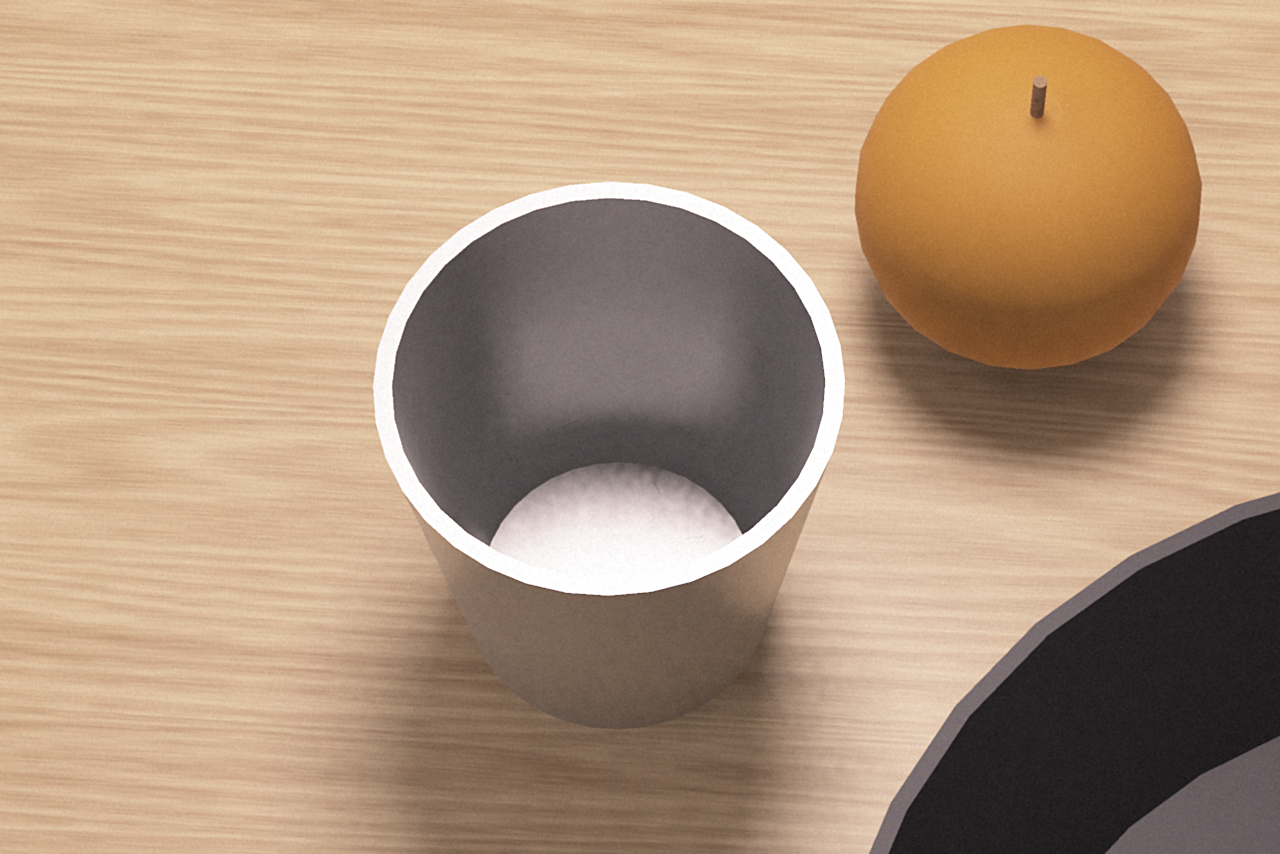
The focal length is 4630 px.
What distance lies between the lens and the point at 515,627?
78.4 cm

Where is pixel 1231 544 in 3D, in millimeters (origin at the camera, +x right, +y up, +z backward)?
(102, -20, -796)

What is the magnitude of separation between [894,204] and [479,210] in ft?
0.303

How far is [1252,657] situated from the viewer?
0.810 meters

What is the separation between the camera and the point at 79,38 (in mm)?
899

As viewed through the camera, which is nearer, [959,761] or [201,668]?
[959,761]

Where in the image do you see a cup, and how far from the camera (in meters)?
[611, 440], 0.843 meters

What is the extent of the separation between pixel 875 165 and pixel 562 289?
0.066 metres

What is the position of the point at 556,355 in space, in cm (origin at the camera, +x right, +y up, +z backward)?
(-1.5, 1.3, -82.1)

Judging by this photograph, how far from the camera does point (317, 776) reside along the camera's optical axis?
824 millimetres

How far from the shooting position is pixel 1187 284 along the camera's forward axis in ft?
2.851

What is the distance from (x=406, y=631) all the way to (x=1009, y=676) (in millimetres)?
119

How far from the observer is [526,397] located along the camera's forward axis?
0.825 m

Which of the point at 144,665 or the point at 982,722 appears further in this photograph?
the point at 144,665

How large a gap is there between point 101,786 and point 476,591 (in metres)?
0.090

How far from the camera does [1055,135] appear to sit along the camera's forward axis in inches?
32.17

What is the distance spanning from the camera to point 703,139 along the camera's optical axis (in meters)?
0.886

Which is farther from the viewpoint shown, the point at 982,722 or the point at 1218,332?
the point at 1218,332
